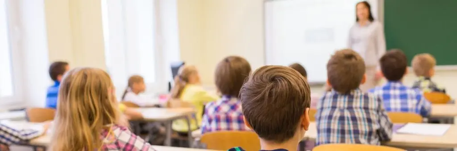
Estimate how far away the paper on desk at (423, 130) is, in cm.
227.9
